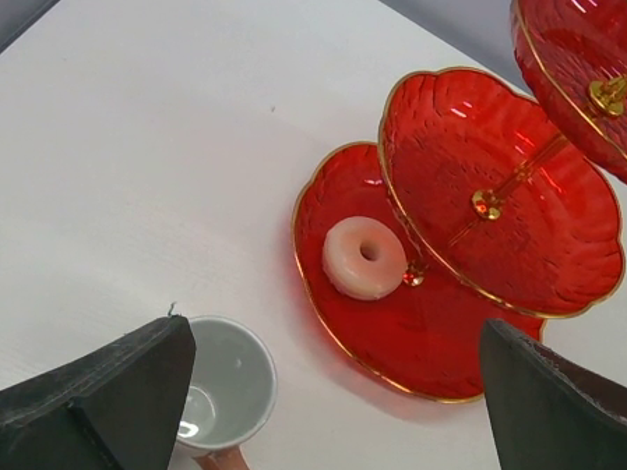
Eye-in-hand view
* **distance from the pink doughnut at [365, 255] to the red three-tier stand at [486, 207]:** 108 mm.
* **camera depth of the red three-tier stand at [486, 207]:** 371 mm.
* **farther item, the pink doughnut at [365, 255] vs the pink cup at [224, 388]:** The pink doughnut.
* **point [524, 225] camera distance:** 381 mm.
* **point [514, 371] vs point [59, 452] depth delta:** 29 mm.
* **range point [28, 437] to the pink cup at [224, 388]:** 250 mm.
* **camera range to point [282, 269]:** 425 mm.
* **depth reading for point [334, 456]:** 367 mm.
